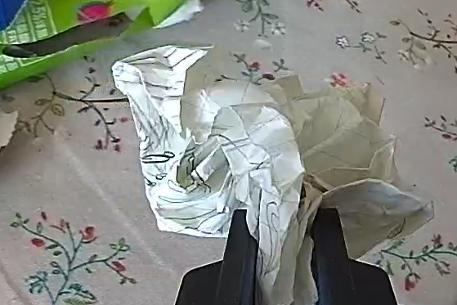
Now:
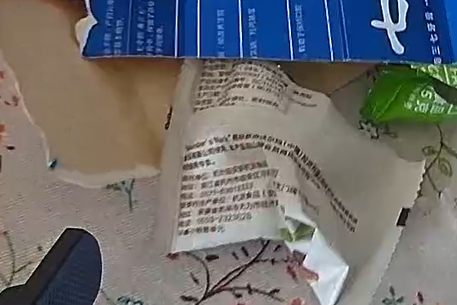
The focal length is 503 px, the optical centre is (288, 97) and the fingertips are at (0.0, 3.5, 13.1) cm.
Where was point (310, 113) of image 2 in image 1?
out of view
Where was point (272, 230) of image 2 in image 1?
out of view
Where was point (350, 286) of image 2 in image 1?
out of view
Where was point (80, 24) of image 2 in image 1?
out of view
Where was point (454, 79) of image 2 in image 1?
[11, 38]
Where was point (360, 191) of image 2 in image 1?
out of view
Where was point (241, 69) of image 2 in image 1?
out of view
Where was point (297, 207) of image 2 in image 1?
out of view
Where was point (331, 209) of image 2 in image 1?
out of view
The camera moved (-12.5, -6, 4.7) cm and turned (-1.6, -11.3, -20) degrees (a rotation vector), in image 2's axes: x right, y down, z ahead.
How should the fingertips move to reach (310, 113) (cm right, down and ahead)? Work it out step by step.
In image 1: out of view, so can't triangulate
Depth ≈ 16.4 cm
Right of the camera = (x - centre x) * depth / focal length = (310 - 288) * 16.4 / 503 = 0.7 cm
Down from the camera = (y - centre y) * depth / focal length = (113 - 97) * 16.4 / 503 = 0.5 cm
From the fingertips = (right, down, depth) - fingertips = (0.7, 0.5, 16.4) - (0.0, 3.5, 13.1) = (0.7, -3.0, 3.3) cm
Between the fingers? no
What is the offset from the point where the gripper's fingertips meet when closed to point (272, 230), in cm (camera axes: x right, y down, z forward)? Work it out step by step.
In image 1: out of view, so can't triangulate
Depth ≈ 14.7 cm
Right of the camera = (x - centre x) * depth / focal length = (272 - 288) * 14.7 / 503 = -0.5 cm
Down from the camera = (y - centre y) * depth / focal length = (230 - 97) * 14.7 / 503 = 3.9 cm
From the fingertips = (right, down, depth) - fingertips = (-0.5, 3.9, 14.7) - (0.0, 3.5, 13.1) = (-0.5, 0.4, 1.6) cm
Between the fingers? maybe
